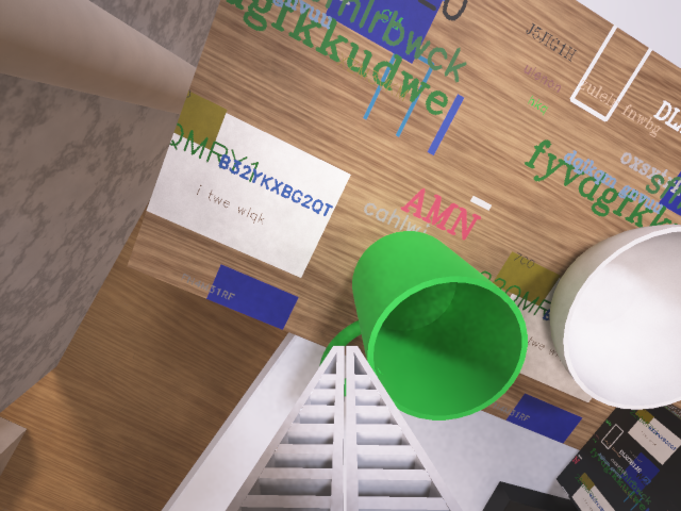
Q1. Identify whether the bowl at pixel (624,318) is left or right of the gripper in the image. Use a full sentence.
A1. To line up with the bowl at pixel (624,318), the gripper must shift right.

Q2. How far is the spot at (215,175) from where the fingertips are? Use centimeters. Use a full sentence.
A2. Measured from the fingertips, the spot at (215,175) is 19.5 cm away.

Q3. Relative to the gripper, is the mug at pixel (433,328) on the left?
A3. Nope.

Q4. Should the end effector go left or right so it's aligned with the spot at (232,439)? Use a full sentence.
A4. To center on the spot at (232,439), the arm must translate left.

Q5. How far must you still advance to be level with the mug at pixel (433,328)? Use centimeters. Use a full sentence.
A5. The approach depth from the fingertips to the mug at pixel (433,328) is about 15.3 cm.

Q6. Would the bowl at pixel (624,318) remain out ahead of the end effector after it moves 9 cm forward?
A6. Yep.

